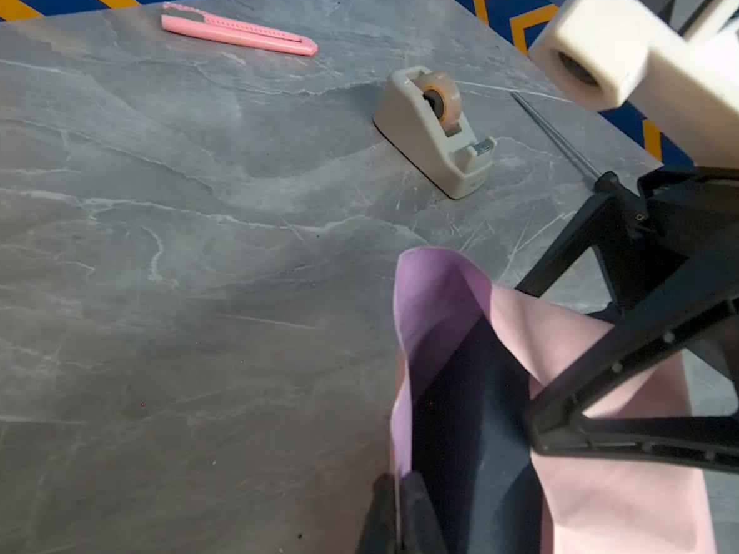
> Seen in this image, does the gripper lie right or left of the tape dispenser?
Left
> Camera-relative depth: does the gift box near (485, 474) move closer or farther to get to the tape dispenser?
Farther
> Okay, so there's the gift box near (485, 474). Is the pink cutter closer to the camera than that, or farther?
Farther
